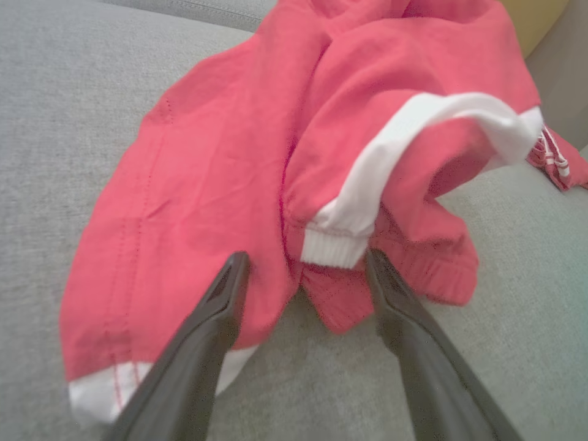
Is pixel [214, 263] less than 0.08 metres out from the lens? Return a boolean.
False
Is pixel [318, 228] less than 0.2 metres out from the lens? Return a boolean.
True
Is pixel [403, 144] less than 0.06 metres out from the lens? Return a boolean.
False
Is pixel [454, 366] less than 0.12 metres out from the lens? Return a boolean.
True
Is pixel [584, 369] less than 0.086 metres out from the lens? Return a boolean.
False
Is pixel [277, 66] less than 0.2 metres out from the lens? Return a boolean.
True
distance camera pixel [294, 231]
0.103 metres.
